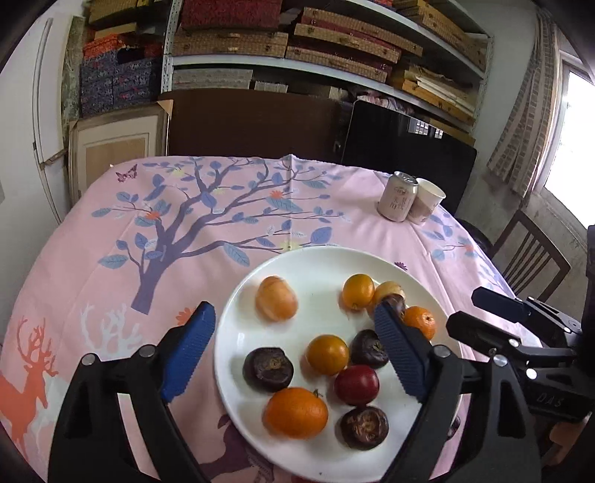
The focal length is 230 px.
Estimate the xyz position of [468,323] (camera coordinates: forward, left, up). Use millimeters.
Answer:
(103, -106, -48)

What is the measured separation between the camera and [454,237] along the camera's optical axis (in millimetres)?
418

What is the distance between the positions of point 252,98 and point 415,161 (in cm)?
91.9

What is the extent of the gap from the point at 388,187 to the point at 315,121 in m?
0.77

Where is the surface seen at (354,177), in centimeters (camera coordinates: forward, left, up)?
(55.1, -15.2, 17.1)

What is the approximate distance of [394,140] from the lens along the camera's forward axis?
101.2 cm

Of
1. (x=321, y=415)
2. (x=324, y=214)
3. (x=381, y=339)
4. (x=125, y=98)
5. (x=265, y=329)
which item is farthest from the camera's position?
(x=125, y=98)

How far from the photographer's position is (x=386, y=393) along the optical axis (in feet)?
0.57

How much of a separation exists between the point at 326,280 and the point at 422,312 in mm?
118

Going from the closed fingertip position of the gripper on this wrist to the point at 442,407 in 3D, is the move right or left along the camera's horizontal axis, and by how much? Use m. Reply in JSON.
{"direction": "right", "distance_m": 0.043}

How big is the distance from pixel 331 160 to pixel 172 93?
88.8cm

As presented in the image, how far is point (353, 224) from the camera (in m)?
0.39

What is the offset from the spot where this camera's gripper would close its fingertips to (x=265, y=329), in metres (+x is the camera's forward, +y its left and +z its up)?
(0.075, 0.027, -0.046)

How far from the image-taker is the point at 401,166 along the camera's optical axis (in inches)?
43.32

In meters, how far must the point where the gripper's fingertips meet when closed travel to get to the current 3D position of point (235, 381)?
0.09

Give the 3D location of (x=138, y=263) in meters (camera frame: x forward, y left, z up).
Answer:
(0.242, 0.197, -0.024)

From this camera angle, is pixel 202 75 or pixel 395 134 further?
pixel 395 134

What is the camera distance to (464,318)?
0.347 feet

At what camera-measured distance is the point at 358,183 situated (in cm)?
52.8

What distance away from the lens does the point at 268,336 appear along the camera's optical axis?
203mm

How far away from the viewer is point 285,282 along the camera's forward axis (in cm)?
21.0

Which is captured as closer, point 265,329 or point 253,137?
point 265,329

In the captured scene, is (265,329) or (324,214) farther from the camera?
(324,214)

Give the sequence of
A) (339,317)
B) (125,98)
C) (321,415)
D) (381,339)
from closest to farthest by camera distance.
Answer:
(381,339), (321,415), (339,317), (125,98)

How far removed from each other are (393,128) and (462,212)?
89.2 cm

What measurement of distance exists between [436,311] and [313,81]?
1196mm

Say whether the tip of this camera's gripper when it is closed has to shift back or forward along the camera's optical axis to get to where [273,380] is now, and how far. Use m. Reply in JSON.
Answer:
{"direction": "forward", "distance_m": 0.024}
